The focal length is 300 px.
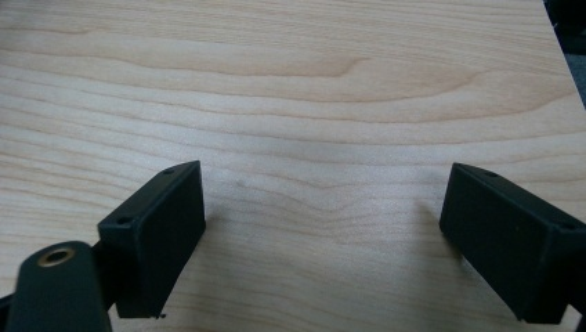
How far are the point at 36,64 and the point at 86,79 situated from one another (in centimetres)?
3.4

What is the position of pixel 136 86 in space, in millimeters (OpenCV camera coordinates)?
(-86, -44, 165)

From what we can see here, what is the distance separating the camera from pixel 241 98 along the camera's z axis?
0.528 feet

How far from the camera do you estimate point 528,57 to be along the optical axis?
0.170 meters

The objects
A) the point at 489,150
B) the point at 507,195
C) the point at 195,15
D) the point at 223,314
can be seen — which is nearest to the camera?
the point at 507,195

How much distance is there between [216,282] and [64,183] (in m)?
0.089

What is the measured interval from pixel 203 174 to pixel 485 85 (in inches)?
6.20

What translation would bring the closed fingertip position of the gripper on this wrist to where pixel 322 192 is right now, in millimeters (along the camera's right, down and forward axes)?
(5, 6, 28)

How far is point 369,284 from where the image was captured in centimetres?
12.5

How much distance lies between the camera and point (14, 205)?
13.9cm

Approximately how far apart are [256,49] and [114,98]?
8.3 centimetres

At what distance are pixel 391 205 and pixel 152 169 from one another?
0.115 meters

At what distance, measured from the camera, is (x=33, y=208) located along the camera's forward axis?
139 mm

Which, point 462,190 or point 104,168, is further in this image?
point 104,168

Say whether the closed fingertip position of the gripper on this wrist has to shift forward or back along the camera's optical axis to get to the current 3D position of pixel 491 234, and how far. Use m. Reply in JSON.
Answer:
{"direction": "back", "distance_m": 0.031}

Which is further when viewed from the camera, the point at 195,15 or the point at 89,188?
the point at 195,15

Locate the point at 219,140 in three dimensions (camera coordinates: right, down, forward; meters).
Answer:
(-0.037, -0.013, 0.151)

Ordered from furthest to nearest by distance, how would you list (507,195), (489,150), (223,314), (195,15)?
(195,15) > (489,150) > (223,314) > (507,195)

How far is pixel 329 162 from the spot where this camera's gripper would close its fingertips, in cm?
3.6

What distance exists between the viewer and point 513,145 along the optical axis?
0.489 feet

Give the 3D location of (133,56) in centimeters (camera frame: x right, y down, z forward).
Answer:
(-9.2, -6.4, 17.3)

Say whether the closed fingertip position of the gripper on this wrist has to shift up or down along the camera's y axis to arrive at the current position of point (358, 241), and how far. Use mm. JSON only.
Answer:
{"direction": "down", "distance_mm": 27}

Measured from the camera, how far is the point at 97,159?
0.485 ft

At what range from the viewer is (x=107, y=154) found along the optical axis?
0.488 ft

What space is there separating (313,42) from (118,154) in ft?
0.402

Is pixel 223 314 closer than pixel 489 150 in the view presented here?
Yes

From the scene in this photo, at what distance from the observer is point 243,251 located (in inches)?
5.14
